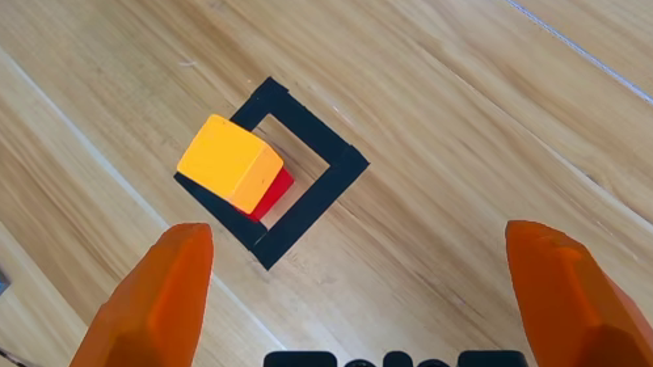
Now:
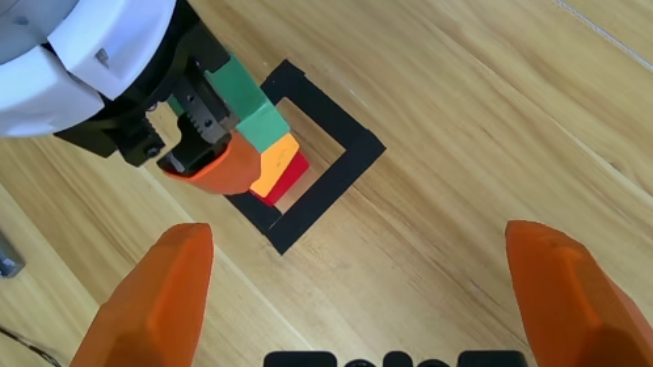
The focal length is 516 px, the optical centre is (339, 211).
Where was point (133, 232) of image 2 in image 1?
[119, 251]
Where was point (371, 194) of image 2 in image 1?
[355, 209]
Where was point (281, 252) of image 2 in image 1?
[267, 267]
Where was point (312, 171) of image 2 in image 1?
[297, 186]
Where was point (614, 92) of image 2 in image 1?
[590, 106]
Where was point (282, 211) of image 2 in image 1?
[268, 227]
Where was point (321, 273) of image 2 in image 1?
[307, 288]
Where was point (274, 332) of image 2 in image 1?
[261, 347]
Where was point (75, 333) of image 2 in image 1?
[61, 352]
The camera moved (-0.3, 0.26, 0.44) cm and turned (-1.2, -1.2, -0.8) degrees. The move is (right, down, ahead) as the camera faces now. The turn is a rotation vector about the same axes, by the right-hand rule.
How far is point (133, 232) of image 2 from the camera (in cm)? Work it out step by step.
In image 1: (119, 251)
Lens distortion: small
With the camera's turn undone = (119, 251) rotated by (1.2, 1.2, 0.8) degrees = (131, 237)
Disparity in y = 237 - 232 = 5 px, too small to triangulate
Depth ≈ 37.1 cm
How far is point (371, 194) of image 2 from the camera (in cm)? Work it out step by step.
In image 1: (355, 209)
Lens distortion: small
With the camera's turn undone = (355, 209) rotated by (1.2, 1.2, 0.8) degrees = (366, 198)
Disparity in x = 366 - 371 = -5 px, too small to triangulate
Depth ≈ 34.7 cm
